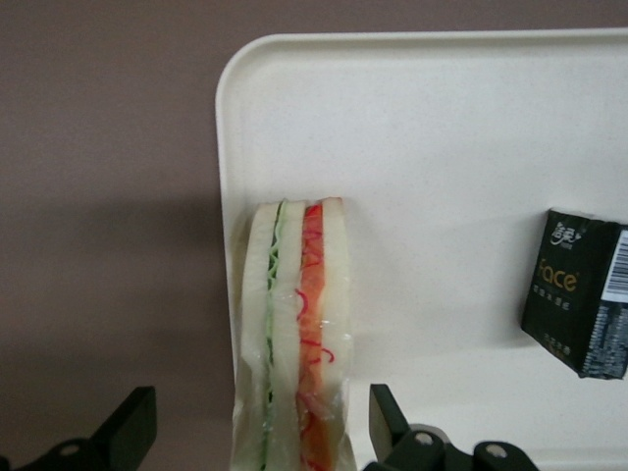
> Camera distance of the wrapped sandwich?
143 mm
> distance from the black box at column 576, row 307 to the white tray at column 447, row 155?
100 mm
